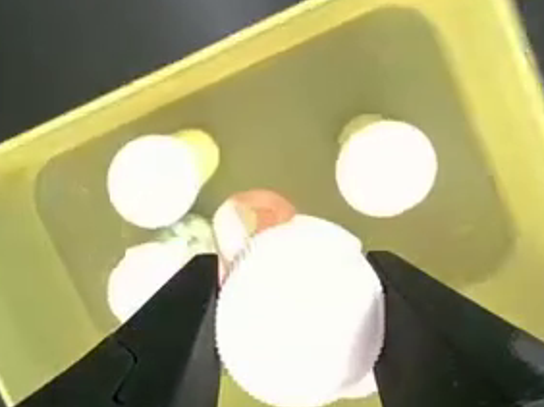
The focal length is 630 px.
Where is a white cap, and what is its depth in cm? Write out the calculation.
Position in the image: (388, 157)
Endpoints: (339, 190), (431, 145)
Size in pixels = sqrt((431 - 339)^2 + (190 - 145)^2) = 102 px
Actual size ≈ 2.9 cm
Distance from the camera = focal length * actual size / size in pixels = 630 * 2.9 / 102 = 17.9 cm
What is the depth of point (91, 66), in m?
0.248
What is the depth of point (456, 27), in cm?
21.4
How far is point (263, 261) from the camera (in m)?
0.091
